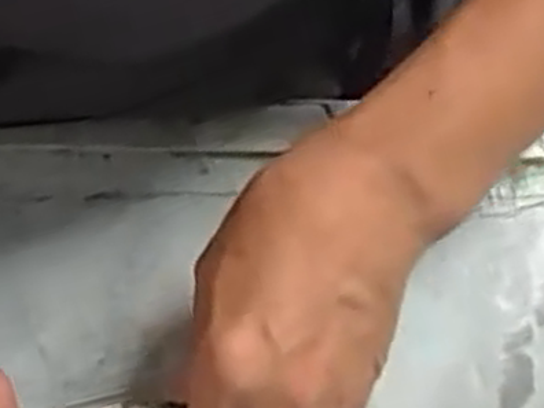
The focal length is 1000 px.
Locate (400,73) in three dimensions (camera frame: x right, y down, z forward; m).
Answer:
(0.041, -0.041, 0.325)

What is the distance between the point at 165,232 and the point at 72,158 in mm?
51

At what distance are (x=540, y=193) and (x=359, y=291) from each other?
144 mm

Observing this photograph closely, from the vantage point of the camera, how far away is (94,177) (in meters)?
0.425

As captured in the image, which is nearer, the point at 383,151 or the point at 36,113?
the point at 383,151

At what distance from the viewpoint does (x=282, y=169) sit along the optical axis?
0.328 meters

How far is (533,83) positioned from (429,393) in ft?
0.496

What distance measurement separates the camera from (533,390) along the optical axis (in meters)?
0.413

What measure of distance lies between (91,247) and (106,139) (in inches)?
1.86

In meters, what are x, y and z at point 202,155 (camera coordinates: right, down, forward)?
(-0.030, -0.020, 0.431)

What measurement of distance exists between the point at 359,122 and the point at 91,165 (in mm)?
146

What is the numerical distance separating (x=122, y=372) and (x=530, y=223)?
0.604 ft

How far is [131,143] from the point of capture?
0.427 metres

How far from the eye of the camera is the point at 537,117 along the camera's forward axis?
32.3 centimetres

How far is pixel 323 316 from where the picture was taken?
1.049ft

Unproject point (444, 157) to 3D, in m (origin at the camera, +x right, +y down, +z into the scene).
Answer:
(0.054, -0.014, 0.320)

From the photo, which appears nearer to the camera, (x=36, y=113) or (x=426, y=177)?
(x=426, y=177)

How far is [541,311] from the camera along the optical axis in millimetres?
423

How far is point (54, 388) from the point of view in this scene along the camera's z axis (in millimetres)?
402

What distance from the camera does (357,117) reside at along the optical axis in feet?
1.063
